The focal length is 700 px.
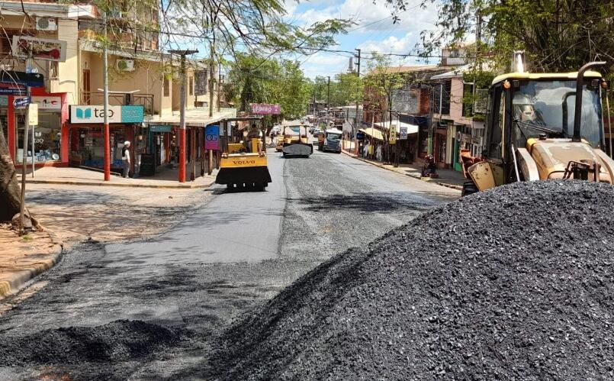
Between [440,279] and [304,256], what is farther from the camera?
[304,256]

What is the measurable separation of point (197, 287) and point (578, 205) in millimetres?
5190

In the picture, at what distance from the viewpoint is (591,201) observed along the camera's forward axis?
6273 millimetres

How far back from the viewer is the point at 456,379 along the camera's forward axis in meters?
4.31

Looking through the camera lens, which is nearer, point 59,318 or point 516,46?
point 59,318

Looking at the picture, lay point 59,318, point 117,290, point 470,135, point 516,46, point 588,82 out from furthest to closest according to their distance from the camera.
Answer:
point 470,135 > point 516,46 > point 588,82 > point 117,290 > point 59,318

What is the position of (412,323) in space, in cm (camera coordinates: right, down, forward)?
(72, 91, 481)

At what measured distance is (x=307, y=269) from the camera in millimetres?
10391

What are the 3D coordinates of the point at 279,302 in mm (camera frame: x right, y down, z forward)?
(-278, 1135, 7105)

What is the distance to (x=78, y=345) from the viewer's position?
660 centimetres

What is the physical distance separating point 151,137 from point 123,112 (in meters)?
7.94

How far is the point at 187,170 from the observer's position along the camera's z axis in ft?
122

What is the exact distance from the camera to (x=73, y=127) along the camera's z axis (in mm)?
30625

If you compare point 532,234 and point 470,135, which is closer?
point 532,234

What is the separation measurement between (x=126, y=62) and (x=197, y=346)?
1611 centimetres

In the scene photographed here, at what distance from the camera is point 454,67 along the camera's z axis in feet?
170

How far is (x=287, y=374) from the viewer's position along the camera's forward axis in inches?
184

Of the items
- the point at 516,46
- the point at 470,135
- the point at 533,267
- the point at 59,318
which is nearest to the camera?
the point at 533,267

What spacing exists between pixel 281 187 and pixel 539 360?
22045 millimetres

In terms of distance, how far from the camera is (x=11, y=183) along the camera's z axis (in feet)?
47.8

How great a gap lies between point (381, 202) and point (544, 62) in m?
6.77

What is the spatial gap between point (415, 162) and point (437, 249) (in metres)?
55.5

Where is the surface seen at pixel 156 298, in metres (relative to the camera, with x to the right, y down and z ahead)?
(-1.88, 1.36, 8.79)
